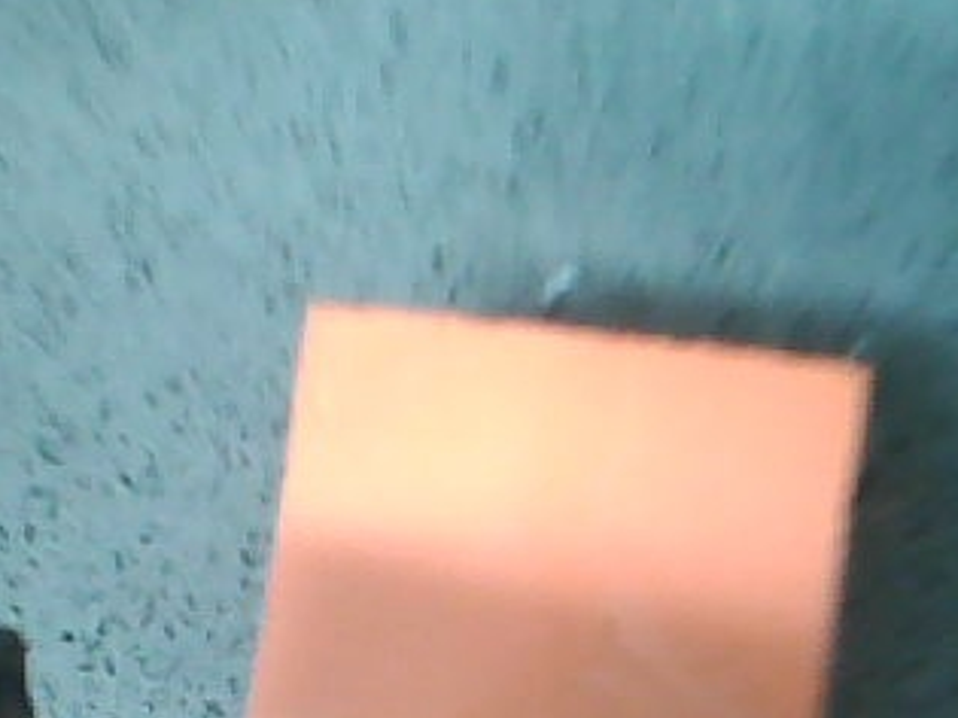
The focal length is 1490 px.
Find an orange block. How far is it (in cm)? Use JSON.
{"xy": [539, 689], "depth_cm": 15.3}
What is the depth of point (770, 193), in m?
0.220
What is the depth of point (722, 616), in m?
0.152
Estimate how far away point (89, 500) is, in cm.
22.3
